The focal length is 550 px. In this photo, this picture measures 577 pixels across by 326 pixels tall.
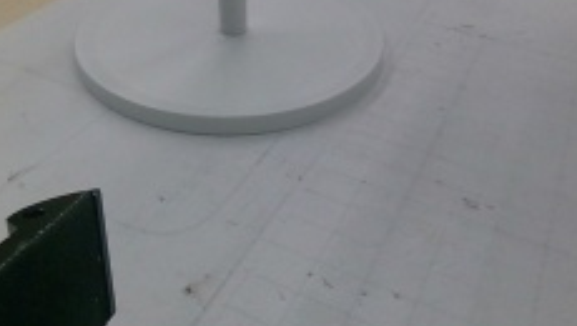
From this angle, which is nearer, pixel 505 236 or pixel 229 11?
pixel 505 236

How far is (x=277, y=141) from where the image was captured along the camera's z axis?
31.0 centimetres

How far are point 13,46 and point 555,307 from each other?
36.8cm

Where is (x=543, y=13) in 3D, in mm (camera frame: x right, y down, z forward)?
(216, -126, 454)

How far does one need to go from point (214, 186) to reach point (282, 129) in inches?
2.32

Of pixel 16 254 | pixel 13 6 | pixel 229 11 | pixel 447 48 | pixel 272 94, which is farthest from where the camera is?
pixel 13 6

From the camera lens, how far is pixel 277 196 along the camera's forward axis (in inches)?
10.90

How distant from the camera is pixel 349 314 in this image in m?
0.225

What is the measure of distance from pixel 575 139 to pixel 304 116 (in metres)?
0.166

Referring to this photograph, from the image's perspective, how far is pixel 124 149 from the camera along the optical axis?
30.2 cm

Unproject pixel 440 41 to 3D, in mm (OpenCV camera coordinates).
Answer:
(115, -91, 408)

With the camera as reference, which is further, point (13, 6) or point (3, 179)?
point (13, 6)

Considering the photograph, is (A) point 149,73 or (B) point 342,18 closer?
(A) point 149,73

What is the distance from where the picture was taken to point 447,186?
0.287m

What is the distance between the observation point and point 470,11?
450 millimetres

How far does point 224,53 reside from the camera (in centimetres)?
36.0

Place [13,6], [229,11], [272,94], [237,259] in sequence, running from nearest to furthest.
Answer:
[237,259]
[272,94]
[229,11]
[13,6]

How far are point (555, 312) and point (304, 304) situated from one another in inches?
4.30

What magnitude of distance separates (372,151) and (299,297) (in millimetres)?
107

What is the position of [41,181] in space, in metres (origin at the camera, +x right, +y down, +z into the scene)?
(-0.124, 0.010, 0.280)

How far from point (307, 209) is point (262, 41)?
0.150 metres

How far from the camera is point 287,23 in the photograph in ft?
1.295

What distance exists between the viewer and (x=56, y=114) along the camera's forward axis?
12.77 inches
